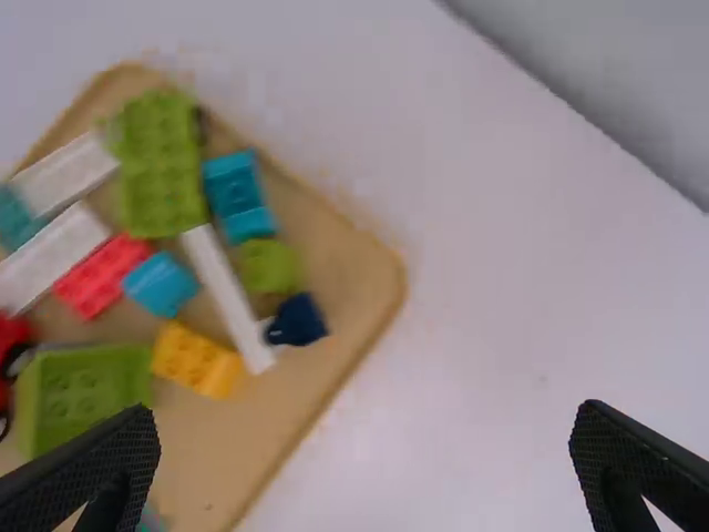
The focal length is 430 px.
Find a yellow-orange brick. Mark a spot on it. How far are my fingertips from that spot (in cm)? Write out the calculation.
Where the fingertips would meet: at (366, 427), depth ≈ 9.5 cm
Yellow-orange brick: at (197, 359), depth ≈ 28.1 cm
Ahead = object depth − fingertip depth = 28.1 − 9.5 = 18.6 cm
Right of the fingertips ≈ -10.9 cm
Down from the fingertips ≈ 2.4 cm
Distance = √(ahead² + right² + down²) = √(18.6² + (-10.9)² + 2.4²) = 21.7 cm
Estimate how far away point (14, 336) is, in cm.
27.2
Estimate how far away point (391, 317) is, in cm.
31.0
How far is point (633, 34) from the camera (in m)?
0.281
